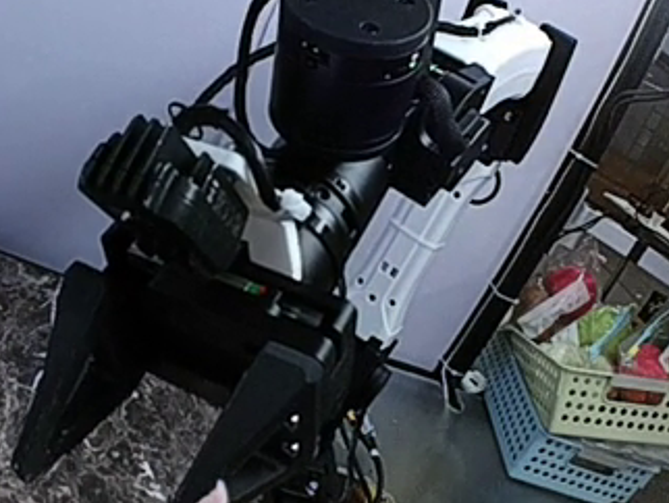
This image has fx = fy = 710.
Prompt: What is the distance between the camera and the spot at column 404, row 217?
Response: 60.7 cm

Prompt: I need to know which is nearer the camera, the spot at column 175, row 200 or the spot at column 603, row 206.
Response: The spot at column 175, row 200

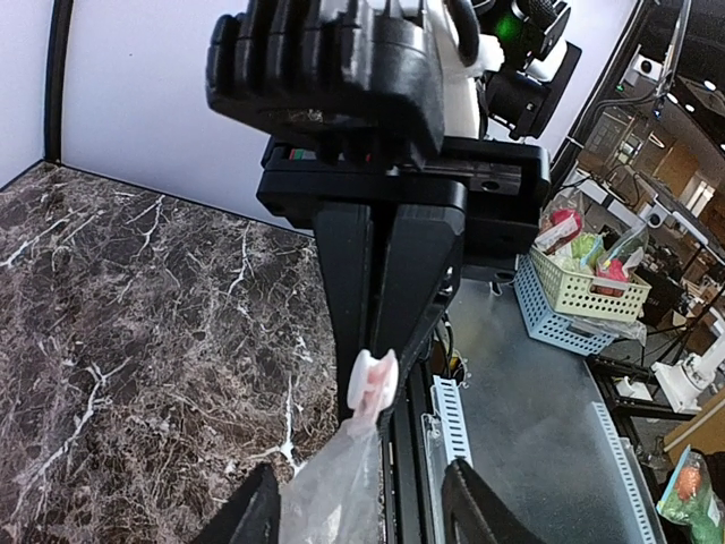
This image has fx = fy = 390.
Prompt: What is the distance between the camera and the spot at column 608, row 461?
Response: 52.0 cm

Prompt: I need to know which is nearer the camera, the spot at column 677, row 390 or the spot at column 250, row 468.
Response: The spot at column 250, row 468

